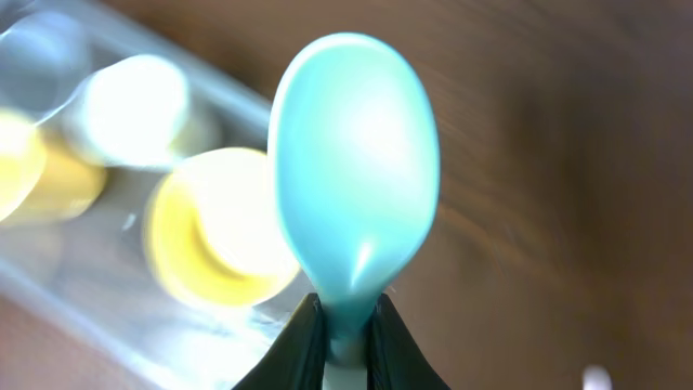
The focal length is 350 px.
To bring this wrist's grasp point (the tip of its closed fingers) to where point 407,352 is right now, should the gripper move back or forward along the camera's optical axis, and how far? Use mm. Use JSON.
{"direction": "back", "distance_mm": 32}

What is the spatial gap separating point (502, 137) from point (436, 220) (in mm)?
98

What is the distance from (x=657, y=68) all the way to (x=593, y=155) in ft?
0.330

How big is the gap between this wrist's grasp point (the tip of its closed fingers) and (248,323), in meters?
0.252

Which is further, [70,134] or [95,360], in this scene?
[95,360]

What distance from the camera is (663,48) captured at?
321 millimetres

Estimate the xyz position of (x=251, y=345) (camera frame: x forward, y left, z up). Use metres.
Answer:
(0.316, 0.083, -0.136)

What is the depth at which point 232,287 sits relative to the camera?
0.277 m

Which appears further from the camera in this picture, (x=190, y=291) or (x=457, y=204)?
(x=457, y=204)

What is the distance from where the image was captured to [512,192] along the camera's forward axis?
31.7 centimetres

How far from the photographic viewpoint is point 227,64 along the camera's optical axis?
34.2cm

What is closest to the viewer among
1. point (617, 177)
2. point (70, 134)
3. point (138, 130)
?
point (138, 130)

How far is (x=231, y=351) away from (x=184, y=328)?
1.89 inches

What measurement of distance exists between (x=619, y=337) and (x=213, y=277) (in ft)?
1.139

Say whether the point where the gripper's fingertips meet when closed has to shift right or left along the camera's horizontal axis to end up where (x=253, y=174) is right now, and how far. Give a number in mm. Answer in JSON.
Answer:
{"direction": "left", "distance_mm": 66}

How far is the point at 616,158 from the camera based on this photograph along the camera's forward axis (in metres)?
0.315

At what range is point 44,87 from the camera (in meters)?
0.272

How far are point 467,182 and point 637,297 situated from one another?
176mm

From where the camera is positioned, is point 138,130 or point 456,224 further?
point 456,224

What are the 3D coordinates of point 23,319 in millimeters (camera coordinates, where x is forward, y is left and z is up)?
(330, 303, -119)

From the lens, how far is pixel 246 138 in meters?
0.333

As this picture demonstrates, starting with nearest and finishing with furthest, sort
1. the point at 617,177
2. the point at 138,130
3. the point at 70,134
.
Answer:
the point at 138,130 → the point at 70,134 → the point at 617,177

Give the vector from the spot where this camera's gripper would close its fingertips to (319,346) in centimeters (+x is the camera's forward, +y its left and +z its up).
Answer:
(-1.7, 0.5, 0.1)

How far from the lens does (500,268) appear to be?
1.023ft

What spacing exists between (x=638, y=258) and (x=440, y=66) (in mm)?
245

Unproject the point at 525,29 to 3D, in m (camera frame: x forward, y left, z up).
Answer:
(0.329, -0.172, 0.155)

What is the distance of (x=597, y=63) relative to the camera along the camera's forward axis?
12.72 inches
